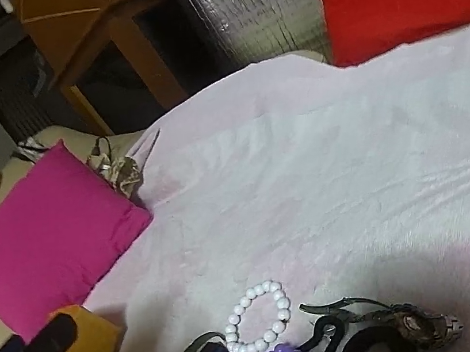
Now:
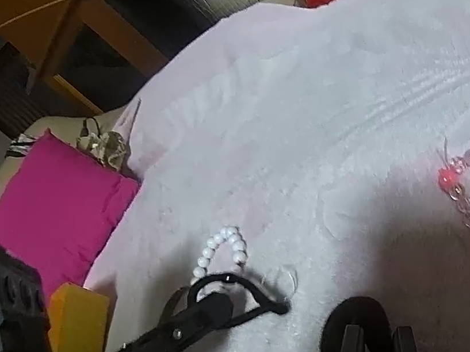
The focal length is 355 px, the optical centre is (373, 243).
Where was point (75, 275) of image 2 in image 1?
[75, 295]
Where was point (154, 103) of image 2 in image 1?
[174, 138]
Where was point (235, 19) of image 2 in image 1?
[263, 68]
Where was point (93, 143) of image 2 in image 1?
[104, 164]
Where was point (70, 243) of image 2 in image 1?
[73, 263]
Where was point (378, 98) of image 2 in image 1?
[428, 178]
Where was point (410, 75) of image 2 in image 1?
[457, 160]
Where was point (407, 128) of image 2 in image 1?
[459, 212]
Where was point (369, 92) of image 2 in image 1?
[418, 171]
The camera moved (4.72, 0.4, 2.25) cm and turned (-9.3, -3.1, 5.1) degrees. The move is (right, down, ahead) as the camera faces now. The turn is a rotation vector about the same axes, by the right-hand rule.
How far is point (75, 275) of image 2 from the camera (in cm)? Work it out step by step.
Match in image 1: (75, 295)
Lens distortion: too large to triangulate
Depth ~ 47.7 cm
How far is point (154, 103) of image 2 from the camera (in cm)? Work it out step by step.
Match in image 1: (174, 138)
Lens distortion: too large to triangulate
Depth ~ 56.3 cm
